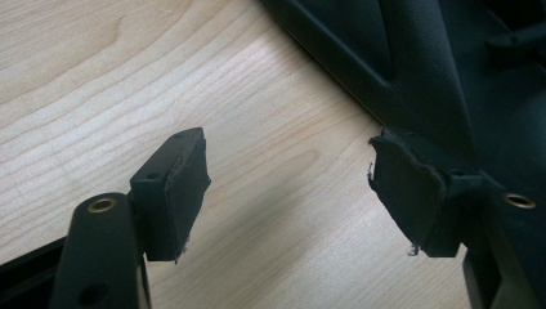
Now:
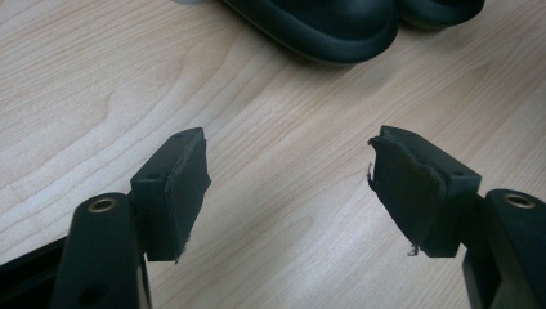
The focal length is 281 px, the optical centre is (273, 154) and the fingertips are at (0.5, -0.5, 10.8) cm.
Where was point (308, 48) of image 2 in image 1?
out of view
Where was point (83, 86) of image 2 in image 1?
[94, 9]
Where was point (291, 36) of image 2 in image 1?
out of view
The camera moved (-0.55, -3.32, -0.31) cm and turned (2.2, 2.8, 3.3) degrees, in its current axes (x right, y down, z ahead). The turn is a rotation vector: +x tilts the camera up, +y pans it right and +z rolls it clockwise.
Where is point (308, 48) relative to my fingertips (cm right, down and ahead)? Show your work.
In image 1: out of view, so can't triangulate
Estimated depth: about 16.6 cm
Right of the camera = (x - centre x) * depth / focal length = (308 - 273) * 16.6 / 281 = 2.1 cm
Down from the camera = (y - centre y) * depth / focal length = (48 - 154) * 16.6 / 281 = -6.3 cm
From the fingertips = (right, down, depth) - fingertips = (2.1, -6.3, 16.6) - (0.5, -0.5, 10.8) = (1.6, -5.8, 5.8) cm
Between the fingers? no
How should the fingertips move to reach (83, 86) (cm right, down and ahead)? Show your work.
In image 1: (94, 9)
Lens distortion: small
Without the rotation = (94, 9) rotated by (-2.2, -2.8, -3.3) degrees = (70, 29)
Disparity in y = 29 - 86 = -57 px
Pixels from centre = 29 - 154 = -125 px
Depth = (focal length * move down - pixels from centre * move ahead) / disparity = (281 * (-3.32) - (-125) * (-0.31)) / (-57) = (-932.92 - 38.75) / (-57) = -971.67 / (-57) = 17.0 cm
Right of the camera: about -11.6 cm
Down from the camera: about -4.2 cm
From the fingertips = (right, down, depth) - fingertips = (-11.6, -4.2, 17.0) - (0.5, -0.5, 10.8) = (-12.1, -3.7, 6.2) cm
Between the fingers? no
